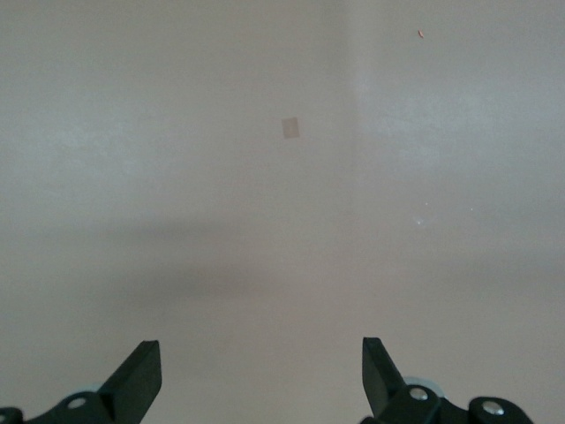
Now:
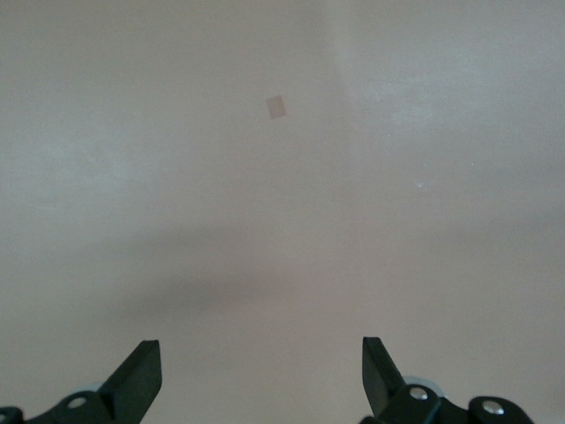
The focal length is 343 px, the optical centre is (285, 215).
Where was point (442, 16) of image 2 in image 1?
[461, 65]
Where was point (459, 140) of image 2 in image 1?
[462, 184]
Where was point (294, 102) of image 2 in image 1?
[308, 126]
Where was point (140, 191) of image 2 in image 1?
[147, 190]
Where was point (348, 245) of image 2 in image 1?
[341, 270]
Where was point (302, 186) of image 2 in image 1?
[305, 208]
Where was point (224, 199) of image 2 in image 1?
[227, 209]
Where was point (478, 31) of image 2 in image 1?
[493, 84]
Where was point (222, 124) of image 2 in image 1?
[235, 136]
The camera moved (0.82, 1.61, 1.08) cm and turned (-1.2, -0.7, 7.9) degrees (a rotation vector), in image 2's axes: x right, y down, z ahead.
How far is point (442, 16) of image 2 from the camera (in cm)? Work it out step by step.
Match in image 1: (461, 65)
Lens distortion: small
With the camera's turn undone = (461, 65) rotated by (1.2, 0.7, -7.9) degrees = (445, 32)
Shift in y = 32 - 16 = 16 px
Pixels from centre = 32 - 215 = -183 px
Depth = (focal length * move down - pixels from centre * move ahead) / shift = (343 * 1.61 - (-183) * 1.08) / 16 = (552.23 - (-197.64)) / 16 = 749.87 / 16 = 46.9 cm
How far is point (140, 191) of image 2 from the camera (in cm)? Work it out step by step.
Match in image 1: (147, 190)
Lens distortion: small
With the camera's turn undone = (147, 190) rotated by (1.2, 0.7, -7.9) degrees = (149, 202)
Shift in y = 202 - 191 = 11 px
Pixels from centre = 202 - 215 = -13 px
Depth = (focal length * move down - pixels from centre * move ahead) / shift = (343 * 1.61 - (-13) * 1.08) / 11 = (552.23 - (-14.04)) / 11 = 566.27 / 11 = 51.5 cm
